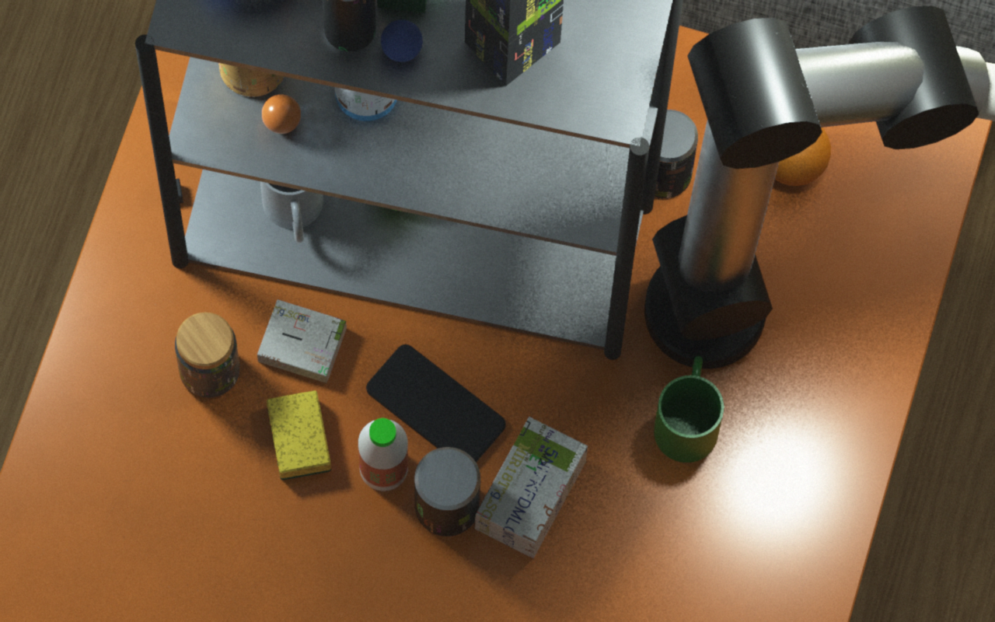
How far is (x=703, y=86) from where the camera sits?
4.061 m

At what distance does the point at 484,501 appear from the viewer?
178.65 inches

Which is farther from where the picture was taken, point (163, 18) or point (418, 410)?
point (418, 410)

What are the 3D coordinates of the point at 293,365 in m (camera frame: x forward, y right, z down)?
(4.626, -0.235, 0.062)

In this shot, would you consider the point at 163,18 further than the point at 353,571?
No

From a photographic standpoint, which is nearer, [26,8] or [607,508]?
[607,508]

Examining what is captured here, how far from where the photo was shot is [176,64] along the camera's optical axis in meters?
4.780

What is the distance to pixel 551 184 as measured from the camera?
439.0 centimetres

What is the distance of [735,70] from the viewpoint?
4.032 meters

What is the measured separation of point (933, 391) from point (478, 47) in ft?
5.624

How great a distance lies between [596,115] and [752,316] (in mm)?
545

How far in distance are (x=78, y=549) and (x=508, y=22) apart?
971 mm

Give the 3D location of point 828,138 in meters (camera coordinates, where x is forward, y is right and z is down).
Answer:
(4.702, 0.387, -0.201)

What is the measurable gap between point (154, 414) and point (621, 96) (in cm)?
82.3

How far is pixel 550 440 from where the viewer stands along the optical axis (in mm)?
4564

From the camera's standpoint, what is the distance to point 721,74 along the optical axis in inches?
158.96

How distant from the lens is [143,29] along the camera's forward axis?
5798mm
